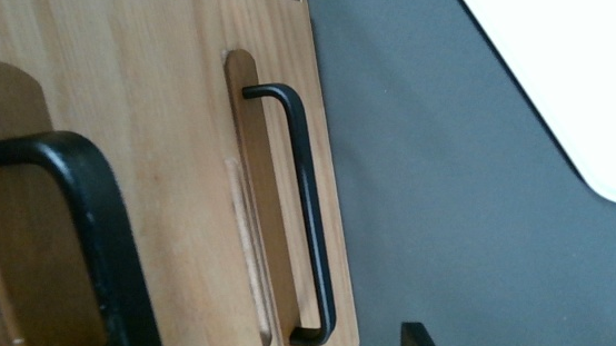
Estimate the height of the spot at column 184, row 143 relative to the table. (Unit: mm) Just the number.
197
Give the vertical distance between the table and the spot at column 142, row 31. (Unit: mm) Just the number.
207
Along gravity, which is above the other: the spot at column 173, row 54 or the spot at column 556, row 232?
spot at column 173, row 54
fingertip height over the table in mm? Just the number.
238
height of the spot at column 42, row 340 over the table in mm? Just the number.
288
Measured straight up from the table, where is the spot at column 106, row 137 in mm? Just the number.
241
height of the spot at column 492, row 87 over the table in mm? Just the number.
0
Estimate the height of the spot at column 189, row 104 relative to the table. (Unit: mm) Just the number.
186
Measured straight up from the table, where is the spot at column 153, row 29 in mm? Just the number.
199
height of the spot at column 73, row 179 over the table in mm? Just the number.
282
